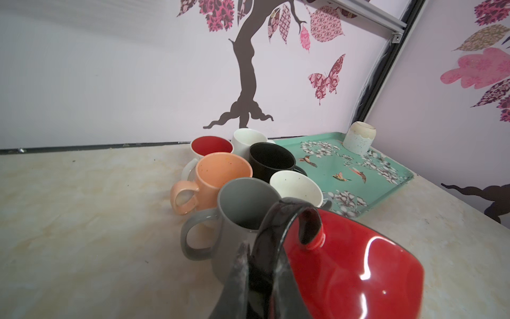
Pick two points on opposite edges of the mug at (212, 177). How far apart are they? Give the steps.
Actual size ~ 12.8 cm
Edges: (174, 210), (239, 156)
Size in the image = sqrt((239 - 174)**2 + (210 - 156)**2) = 85 px
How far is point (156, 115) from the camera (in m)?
0.46
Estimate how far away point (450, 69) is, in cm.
60.8
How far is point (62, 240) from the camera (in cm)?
23.6
